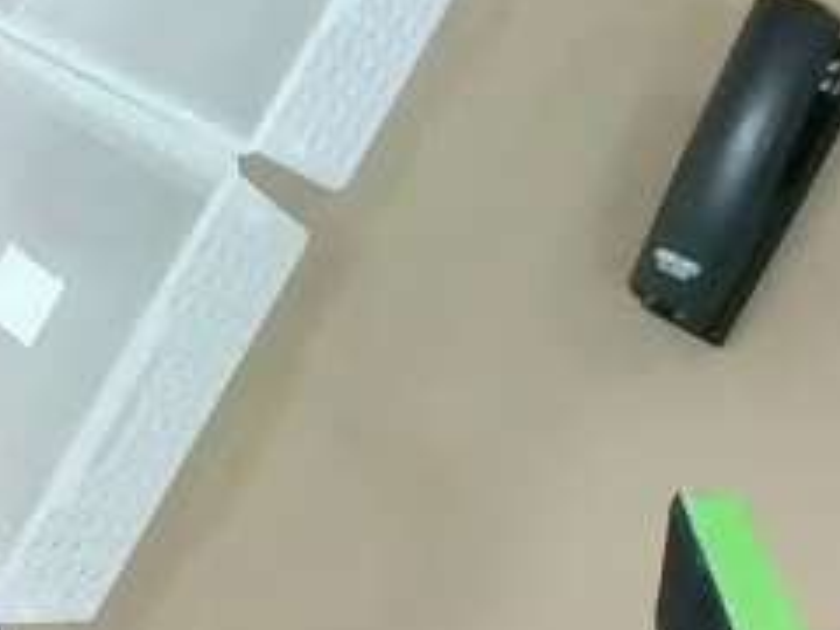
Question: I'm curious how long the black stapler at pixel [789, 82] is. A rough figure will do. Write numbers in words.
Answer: twelve centimetres

